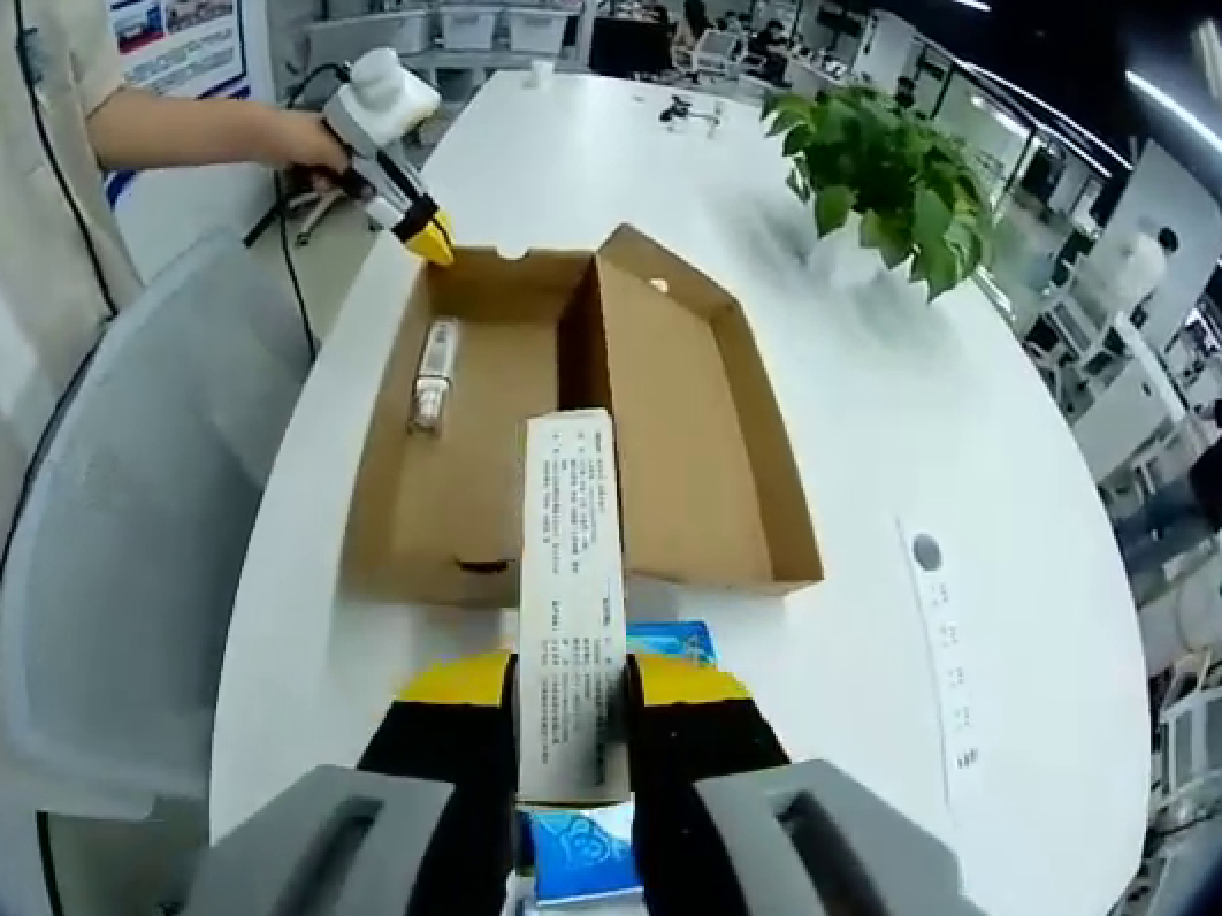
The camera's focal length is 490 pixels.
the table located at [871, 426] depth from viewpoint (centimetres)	45.7
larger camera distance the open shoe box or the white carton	open shoe box
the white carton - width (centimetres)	2.8
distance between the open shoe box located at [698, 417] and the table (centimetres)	23.8
